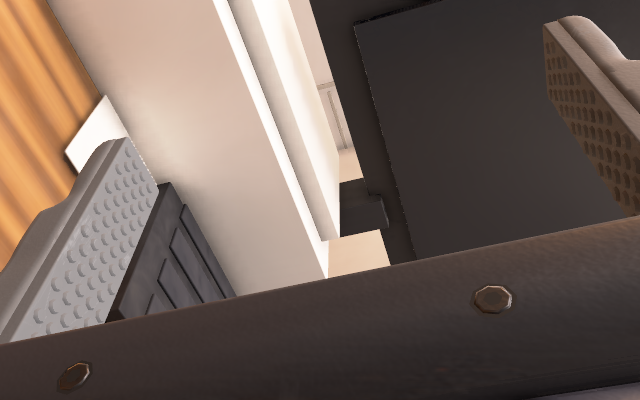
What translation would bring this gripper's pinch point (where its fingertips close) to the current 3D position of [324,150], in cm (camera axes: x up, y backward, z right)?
(5.8, -78.4, 0.4)

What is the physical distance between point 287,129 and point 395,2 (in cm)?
22.5

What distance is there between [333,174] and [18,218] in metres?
0.544

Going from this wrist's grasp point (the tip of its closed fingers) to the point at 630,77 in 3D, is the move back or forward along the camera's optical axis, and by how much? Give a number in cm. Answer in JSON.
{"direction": "back", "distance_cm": 4.7}

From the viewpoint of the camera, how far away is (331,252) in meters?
1.561

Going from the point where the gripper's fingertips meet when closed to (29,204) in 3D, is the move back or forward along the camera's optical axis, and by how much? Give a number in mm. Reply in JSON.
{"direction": "forward", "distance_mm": 384}

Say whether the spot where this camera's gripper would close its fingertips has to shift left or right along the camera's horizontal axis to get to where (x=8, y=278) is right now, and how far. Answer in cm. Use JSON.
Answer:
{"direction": "left", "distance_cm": 6.6}

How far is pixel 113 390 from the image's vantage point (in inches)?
2.63

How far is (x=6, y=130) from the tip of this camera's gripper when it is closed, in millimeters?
478

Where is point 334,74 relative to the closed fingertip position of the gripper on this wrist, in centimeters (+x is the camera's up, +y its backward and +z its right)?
(16.1, -68.6, 1.8)

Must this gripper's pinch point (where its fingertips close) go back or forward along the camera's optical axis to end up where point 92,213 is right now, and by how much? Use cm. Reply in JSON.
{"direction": "back", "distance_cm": 2.0}

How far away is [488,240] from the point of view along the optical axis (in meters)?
1.003

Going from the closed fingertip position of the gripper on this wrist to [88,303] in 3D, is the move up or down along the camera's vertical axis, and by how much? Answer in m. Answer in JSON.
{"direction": "down", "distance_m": 0.045}

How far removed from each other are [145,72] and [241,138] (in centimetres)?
13.9

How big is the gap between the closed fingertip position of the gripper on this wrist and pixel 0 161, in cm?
46.1

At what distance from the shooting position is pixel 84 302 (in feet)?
0.408

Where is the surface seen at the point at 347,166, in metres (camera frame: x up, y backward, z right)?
(0.109, -1.874, 0.090)

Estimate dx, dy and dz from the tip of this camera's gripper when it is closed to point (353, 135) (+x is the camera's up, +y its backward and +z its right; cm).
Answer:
(7.8, -74.6, 5.0)

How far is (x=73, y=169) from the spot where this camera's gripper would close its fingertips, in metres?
0.535

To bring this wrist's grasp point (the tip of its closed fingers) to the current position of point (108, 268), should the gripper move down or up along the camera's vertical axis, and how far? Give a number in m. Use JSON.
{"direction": "down", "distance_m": 0.039}
